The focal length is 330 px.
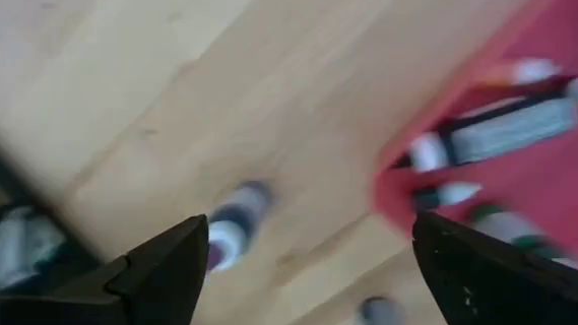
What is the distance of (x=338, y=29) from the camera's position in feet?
0.818

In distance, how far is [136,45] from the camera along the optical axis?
277 mm

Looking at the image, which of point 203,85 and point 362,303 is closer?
point 203,85

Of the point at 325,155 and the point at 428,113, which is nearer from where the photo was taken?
the point at 428,113

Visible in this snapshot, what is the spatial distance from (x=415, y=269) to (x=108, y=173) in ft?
0.983

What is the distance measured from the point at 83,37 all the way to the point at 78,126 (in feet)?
0.269

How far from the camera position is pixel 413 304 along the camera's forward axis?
0.299m

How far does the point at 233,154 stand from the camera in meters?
0.288

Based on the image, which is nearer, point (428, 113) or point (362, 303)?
point (428, 113)

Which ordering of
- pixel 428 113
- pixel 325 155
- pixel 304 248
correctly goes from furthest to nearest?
pixel 304 248, pixel 325 155, pixel 428 113

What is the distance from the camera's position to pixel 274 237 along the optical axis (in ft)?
0.996

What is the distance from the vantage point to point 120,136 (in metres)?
0.301

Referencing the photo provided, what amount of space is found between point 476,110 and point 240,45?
7.34 inches

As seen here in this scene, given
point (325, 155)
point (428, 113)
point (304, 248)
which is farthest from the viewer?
point (304, 248)

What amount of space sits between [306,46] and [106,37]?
17.5 cm

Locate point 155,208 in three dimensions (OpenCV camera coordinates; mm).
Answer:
(-129, 45, 315)

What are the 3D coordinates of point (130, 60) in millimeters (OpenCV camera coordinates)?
(-138, -89, 281)

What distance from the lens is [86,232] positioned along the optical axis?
1.098 ft

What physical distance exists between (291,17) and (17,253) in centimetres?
30.6

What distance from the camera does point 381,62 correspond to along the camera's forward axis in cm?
25.0

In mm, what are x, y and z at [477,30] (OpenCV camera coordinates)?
(133, -92, 234)

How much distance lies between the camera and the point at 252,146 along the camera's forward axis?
0.932 feet

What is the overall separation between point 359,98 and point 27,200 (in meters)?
0.331
